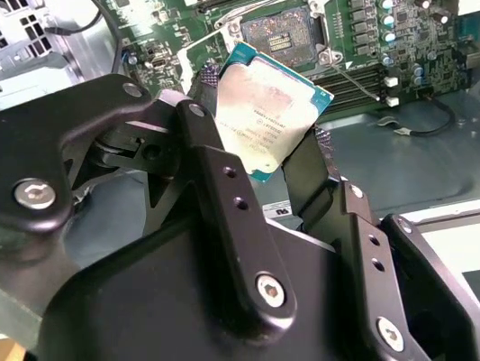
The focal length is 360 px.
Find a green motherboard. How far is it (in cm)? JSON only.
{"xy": [342, 4], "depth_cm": 29.8}
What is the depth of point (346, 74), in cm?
32.7
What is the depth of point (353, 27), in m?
0.304
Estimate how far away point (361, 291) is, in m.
0.074
